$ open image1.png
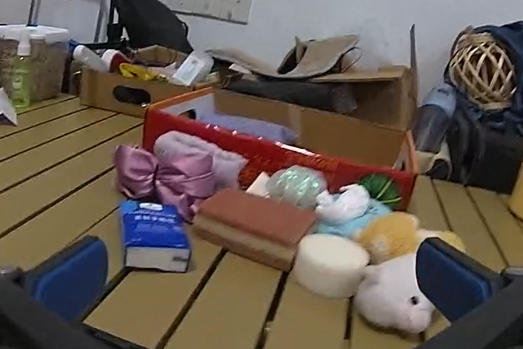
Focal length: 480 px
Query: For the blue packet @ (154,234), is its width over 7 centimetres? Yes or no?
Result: no
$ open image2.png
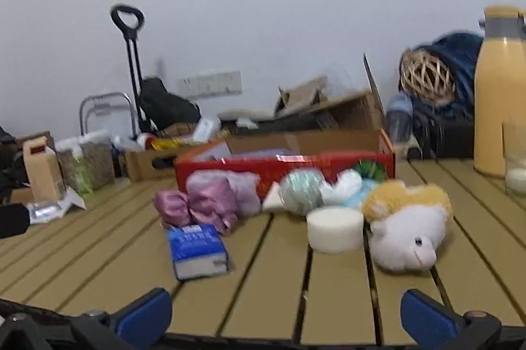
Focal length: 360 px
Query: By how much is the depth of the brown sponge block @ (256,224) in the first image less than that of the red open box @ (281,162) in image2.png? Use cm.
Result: 7.2 centimetres
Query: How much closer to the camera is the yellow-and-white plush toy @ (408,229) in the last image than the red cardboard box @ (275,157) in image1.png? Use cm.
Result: 22.2 centimetres
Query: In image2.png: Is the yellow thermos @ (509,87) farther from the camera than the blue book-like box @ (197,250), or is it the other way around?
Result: the yellow thermos
